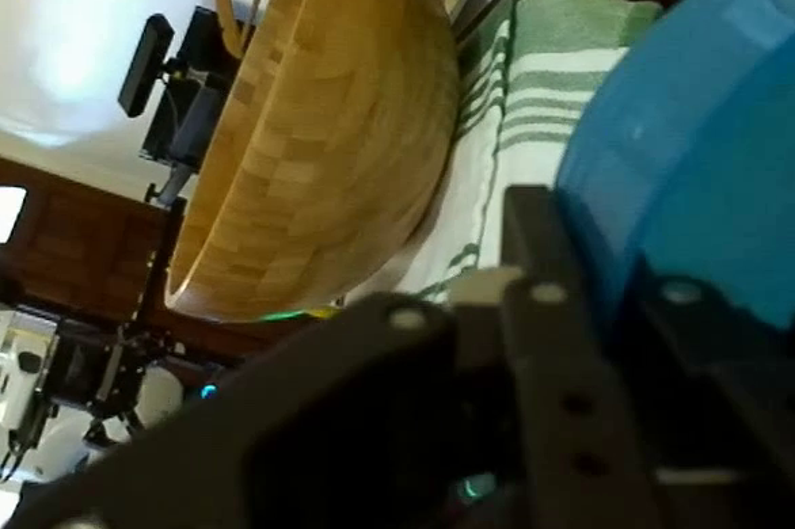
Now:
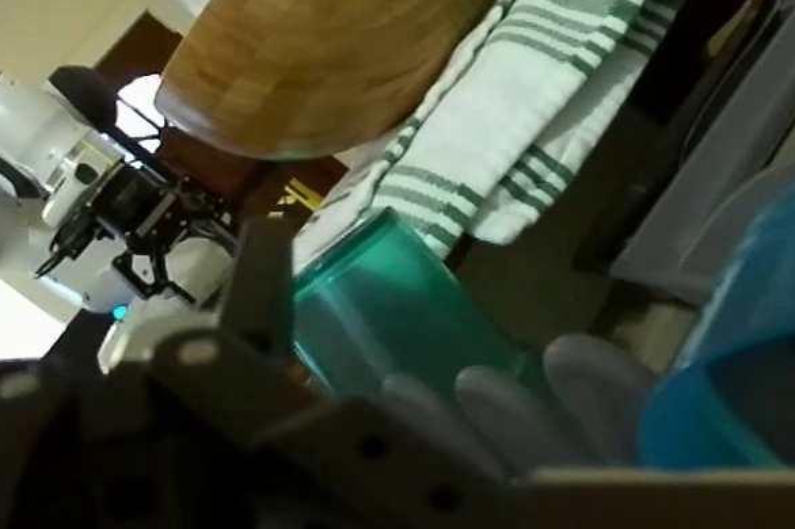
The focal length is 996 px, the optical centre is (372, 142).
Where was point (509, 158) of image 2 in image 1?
hidden
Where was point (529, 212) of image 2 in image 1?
hidden
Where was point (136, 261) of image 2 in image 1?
[107, 426]
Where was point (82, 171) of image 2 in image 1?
[24, 360]
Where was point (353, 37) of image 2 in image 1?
[373, 181]
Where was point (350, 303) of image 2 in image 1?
hidden
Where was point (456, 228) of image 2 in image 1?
hidden
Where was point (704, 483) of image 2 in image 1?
on the gripper
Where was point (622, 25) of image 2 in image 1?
hidden
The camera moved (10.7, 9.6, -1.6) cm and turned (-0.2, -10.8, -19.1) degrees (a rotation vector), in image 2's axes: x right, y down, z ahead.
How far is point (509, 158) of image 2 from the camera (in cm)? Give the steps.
Same point in image 1: hidden, so can't triangulate
Depth ≈ 48.5 cm
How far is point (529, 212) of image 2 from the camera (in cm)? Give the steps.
Same point in image 1: hidden, so can't triangulate
Depth ≈ 48.3 cm
